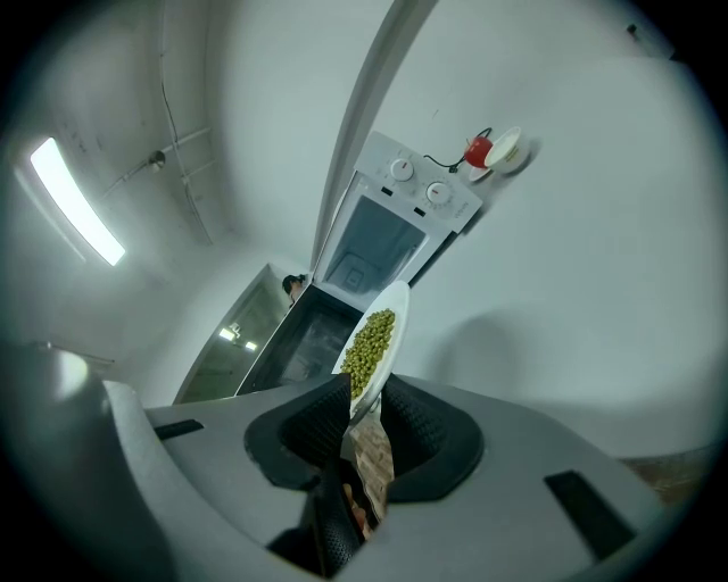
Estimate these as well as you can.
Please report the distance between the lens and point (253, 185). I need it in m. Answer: Somewhere near 1.537 m.
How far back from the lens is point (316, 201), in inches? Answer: The depth is 58.5 in.
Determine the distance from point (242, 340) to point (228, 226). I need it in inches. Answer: About 106.7 in, straight-line.
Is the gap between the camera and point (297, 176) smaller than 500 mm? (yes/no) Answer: No.
